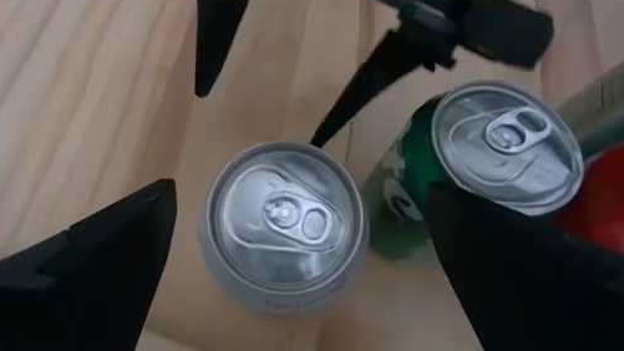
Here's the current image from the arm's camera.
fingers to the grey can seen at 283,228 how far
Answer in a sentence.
The fingertips are 0.041 meters from the grey can seen at 283,228.
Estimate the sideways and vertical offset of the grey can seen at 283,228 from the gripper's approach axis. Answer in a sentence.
The sideways and vertical offset from the gripper's axis to the grey can seen at 283,228 is 0.005 meters left and 0.028 meters down.
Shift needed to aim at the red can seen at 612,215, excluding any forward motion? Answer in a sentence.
Correction is 0.117 meters right and 0.024 meters down.
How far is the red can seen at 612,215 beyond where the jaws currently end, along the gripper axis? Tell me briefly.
The red can seen at 612,215: 0.032 meters.
